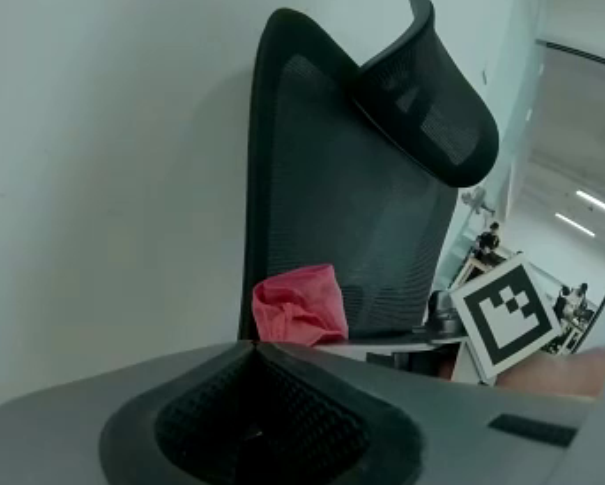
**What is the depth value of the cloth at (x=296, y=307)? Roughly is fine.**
228 millimeters

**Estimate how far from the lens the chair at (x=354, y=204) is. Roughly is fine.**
336 millimeters

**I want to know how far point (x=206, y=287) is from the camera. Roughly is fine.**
356 millimeters

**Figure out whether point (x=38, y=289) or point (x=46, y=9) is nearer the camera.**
point (x=46, y=9)

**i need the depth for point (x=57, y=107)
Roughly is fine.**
151 millimeters

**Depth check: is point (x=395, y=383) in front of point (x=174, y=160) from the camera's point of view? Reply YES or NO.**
YES

